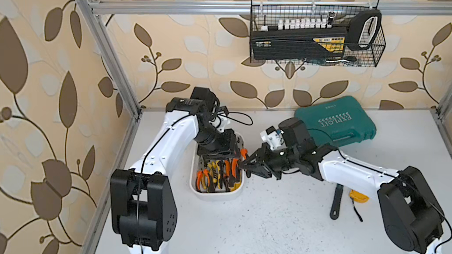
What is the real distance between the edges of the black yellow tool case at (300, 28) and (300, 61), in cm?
8.5
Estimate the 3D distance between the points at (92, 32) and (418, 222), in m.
1.01
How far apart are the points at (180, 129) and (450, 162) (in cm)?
91.8
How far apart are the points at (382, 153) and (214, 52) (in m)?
0.66
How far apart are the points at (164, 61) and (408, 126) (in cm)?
89.7
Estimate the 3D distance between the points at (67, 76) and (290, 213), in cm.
73.0
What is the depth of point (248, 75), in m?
1.14
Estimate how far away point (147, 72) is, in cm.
113.1
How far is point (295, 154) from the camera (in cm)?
77.5
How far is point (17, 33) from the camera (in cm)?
69.9
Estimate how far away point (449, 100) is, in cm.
120.2
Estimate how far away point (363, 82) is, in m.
1.17
